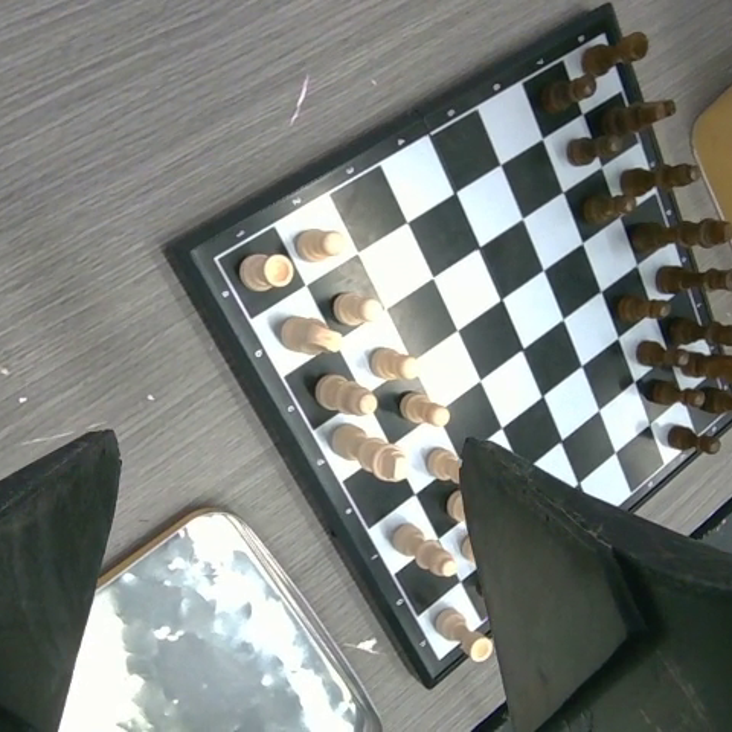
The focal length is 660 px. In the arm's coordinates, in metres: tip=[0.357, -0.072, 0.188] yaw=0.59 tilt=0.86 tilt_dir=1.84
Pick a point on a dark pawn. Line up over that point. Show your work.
Dark pawn: at (682, 438)
Spot straight below the gripper: (164, 381)
Offset right in the image ≈ 0.318 m
Offset up in the image ≈ -0.046 m
Image right, in the arm's axes = (cos(yaw), sin(yaw)) = (cos(0.59), sin(0.59)) = (0.831, 0.556)
Image up, in the arm's axes = (-sin(yaw), cos(yaw)) = (-0.556, 0.831)
Move = offset right × image right + offset up × image up = 0.318 × (0.831, 0.556) + (-0.046) × (-0.556, 0.831) = (0.290, 0.139) m
Target = tip + move = (0.357, -0.072) + (0.290, 0.139) = (0.647, 0.067) m
Distance to move = √(0.290² + 0.139²) = 0.322 m
Lined up already (within 0.02 m)? 0.322 ≥ 0.02, so no
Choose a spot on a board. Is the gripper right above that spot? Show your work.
Board: at (453, 194)
Spot straight below the gripper: (164, 381)
Offset right in the image ≈ 0.146 m
Offset up in the image ≈ 0.092 m
Image right, in the arm's axes = (cos(yaw), sin(yaw)) = (cos(0.59), sin(0.59)) = (0.831, 0.556)
Image up, in the arm's axes = (-sin(yaw), cos(yaw)) = (-0.556, 0.831)
Move = offset right × image right + offset up × image up = 0.146 × (0.831, 0.556) + 0.092 × (-0.556, 0.831) = (0.070, 0.158) m
Target = tip + move = (0.357, -0.072) + (0.070, 0.158) = (0.427, 0.086) m
Distance to move = √(0.070² + 0.158²) = 0.173 m
Lined up (within 0.02 m)? 0.173 ≥ 0.02, so no
